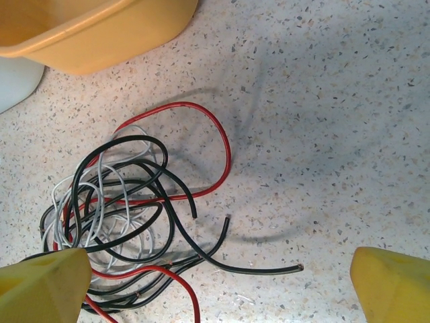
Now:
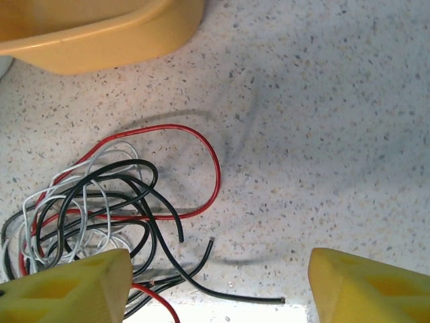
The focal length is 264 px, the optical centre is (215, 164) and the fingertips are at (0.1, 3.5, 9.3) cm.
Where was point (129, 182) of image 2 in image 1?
[142, 165]
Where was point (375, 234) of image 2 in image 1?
[411, 194]
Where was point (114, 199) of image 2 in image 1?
[133, 185]
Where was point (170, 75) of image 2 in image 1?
[175, 60]
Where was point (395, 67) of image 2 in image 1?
[411, 6]
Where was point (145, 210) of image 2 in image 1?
[160, 192]
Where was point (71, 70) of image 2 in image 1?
[87, 69]
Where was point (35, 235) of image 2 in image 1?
[64, 224]
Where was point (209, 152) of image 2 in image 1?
[217, 128]
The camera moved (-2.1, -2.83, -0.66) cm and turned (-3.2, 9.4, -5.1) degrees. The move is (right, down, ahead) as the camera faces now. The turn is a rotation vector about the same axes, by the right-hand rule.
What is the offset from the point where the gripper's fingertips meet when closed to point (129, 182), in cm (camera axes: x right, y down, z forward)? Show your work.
In image 1: (142, 165)
Lens distortion: small
Without the rotation = (142, 165) rotated by (3.2, -9.4, 5.1) degrees = (93, 141)
Disparity in y = 141 - 182 = -41 px
Pixels from centre = 141 - 164 = -23 px
Depth = (focal length · move down - pixels from centre · move ahead) / disparity = (264 · (-2.83) - (-23) · (-0.66)) / (-41) = (-747.12 - 15.18) / (-41) = -762.3 / (-41) = 18.6 cm
Right of the camera = (x - centre x) · depth / focal length = (129 - 215) · 18.6 / 264 = -6.1 cm
Down from the camera = (y - centre y) · depth / focal length = (182 - 164) · 18.6 / 264 = 1.3 cm
From the fingertips = (right, down, depth) - fingertips = (-6.1, 1.3, 18.6) - (0.1, 3.5, 9.3) = (-6.2, -2.2, 9.3) cm
If I closed now, would that point be between the fingertips? no
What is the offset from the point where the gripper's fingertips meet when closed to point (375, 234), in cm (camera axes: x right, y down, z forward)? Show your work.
In image 1: (411, 194)
Lens distortion: small
Without the rotation = (411, 194) rotated by (3.2, -9.4, 5.1) degrees = (347, 191)
Disparity in y = 191 - 234 = -43 px
Pixels from centre = 191 - 164 = 27 px
Depth = (focal length · move down - pixels from centre · move ahead) / disparity = (264 · (-2.83) - 27 · (-0.66)) / (-43) = (-747.12 - (-17.82)) / (-43) = -729.3 / (-43) = 17.0 cm
Right of the camera = (x - centre x) · depth / focal length = (375 - 215) · 17.0 / 264 = 10.3 cm
Down from the camera = (y - centre y) · depth / focal length = (234 - 164) · 17.0 / 264 = 4.5 cm
From the fingertips = (right, down, depth) - fingertips = (10.3, 4.5, 17.0) - (0.1, 3.5, 9.3) = (10.2, 1.0, 7.7) cm
If I closed now, would that point be between the fingertips? no
